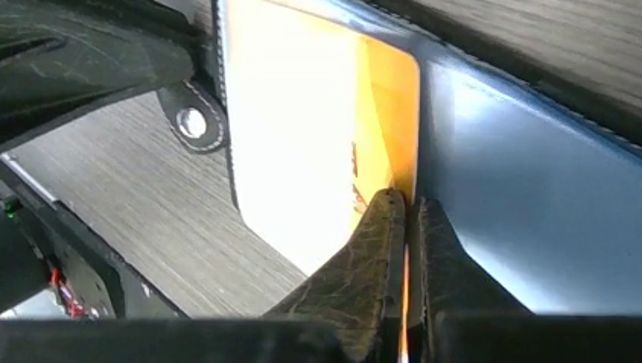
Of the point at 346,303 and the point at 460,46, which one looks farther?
the point at 460,46

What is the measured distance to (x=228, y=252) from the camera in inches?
10.54

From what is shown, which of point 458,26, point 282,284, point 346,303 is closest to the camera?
point 346,303

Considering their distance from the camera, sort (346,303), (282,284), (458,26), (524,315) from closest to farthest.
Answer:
(524,315), (346,303), (458,26), (282,284)

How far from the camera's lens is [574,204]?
11.7cm

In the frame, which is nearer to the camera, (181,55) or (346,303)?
(346,303)

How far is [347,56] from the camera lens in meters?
0.15

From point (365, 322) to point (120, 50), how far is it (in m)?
0.13

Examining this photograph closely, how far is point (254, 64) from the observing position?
176mm

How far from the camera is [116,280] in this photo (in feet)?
1.34

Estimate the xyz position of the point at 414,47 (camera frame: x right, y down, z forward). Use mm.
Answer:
(19, -27, 132)

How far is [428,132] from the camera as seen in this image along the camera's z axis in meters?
0.14

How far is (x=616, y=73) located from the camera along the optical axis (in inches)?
4.09

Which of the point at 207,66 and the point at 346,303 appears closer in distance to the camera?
the point at 346,303

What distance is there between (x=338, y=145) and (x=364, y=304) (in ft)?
0.27

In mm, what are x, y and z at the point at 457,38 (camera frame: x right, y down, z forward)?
(27, -29, 128)

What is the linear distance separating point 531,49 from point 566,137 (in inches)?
0.69

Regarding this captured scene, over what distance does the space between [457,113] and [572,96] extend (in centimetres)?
2.5

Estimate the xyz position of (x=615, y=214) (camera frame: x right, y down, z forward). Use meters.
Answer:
(0.052, 0.006, 0.112)

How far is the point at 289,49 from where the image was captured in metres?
0.16

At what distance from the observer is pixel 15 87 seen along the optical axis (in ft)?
0.62

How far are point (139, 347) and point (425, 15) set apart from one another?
0.356 ft

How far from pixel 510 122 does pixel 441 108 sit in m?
0.02
